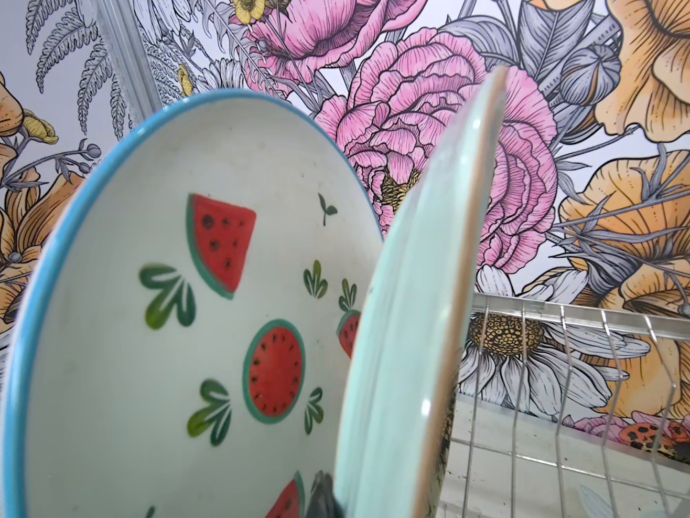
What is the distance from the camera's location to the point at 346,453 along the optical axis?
82mm

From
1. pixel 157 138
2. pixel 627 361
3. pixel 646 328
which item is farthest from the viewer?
pixel 627 361

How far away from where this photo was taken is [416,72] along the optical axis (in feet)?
1.471

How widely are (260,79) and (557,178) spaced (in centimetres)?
43.1

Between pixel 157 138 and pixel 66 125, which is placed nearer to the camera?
pixel 157 138

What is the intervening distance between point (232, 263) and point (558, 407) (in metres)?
0.590

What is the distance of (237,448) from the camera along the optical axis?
12.1 cm

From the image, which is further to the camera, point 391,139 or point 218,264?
point 391,139

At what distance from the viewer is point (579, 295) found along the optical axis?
447 millimetres

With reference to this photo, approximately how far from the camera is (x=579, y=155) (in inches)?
15.51

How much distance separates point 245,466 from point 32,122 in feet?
2.101

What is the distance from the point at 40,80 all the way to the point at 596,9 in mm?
701

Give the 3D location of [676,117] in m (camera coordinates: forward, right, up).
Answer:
(0.345, 0.319, 0.126)

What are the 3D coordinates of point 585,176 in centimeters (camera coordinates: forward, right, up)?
(39.8, 27.0, 8.4)

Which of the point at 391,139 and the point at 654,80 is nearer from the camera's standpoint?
the point at 654,80

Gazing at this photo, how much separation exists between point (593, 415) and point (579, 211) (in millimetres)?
302

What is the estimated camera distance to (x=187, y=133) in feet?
0.332

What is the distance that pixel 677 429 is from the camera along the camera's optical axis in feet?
1.467

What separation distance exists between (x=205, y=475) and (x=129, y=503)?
0.089 ft

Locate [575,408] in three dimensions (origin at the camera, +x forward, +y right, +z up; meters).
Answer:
(0.510, 0.354, -0.214)

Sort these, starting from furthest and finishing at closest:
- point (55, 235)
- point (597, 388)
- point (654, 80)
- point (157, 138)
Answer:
point (597, 388) > point (654, 80) > point (157, 138) > point (55, 235)

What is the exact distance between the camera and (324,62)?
501 mm

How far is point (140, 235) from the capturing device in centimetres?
9.0
